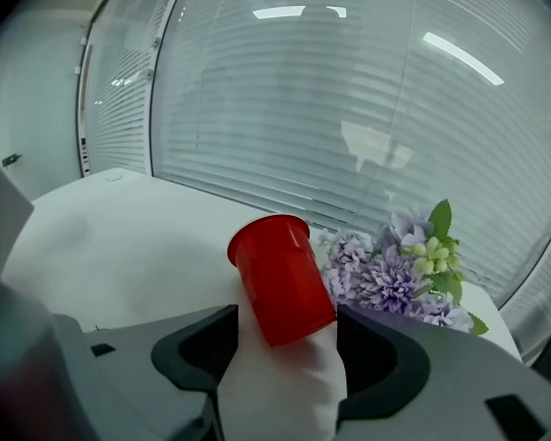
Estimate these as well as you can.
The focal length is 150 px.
In terms of distance from the camera, does the red cup at pixel column 280, row 273 exceed the spot at pixel column 317, row 165?
A. Yes B. No
B. No

what is distance of the spot at pixel column 332, row 92 to the camera
A. 0.330 m B. 0.180 m
B. 0.180 m

Depth ordering question: the spot at pixel column 262, row 149 in front of the spot at pixel column 429, row 262 relative to the camera?
A. Yes B. No
B. No

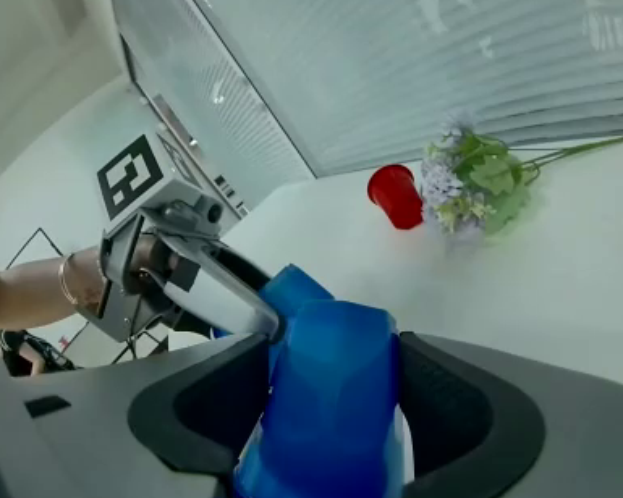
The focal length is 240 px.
what is distance of the spot at pixel column 371, row 230 to the camera
A. 0.697 m B. 0.360 m C. 0.186 m D. 1.348 m
B. 0.360 m

Depth ordering question: the spot at pixel column 397, row 165 in front of the spot at pixel column 303, row 416 relative to the camera?
A. No B. Yes
A. No

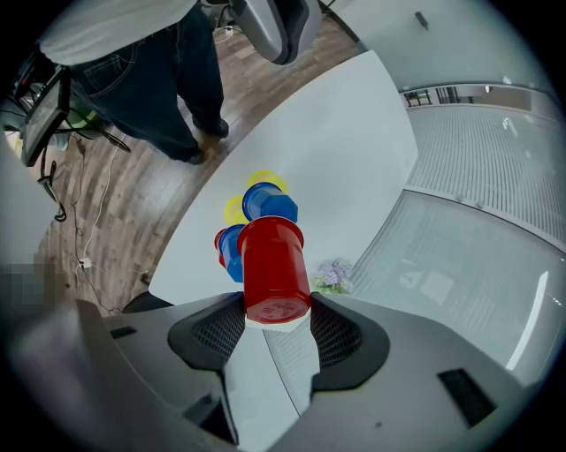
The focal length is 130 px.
what is distance of the red cup at pixel column 271, row 261 to the camera
A. 0.052 m B. 0.216 m C. 0.106 m
C. 0.106 m

Depth ordering question: the spot at pixel column 249, row 244 in front of the spot at pixel column 355, row 153 relative to the camera?
A. No B. Yes
B. Yes

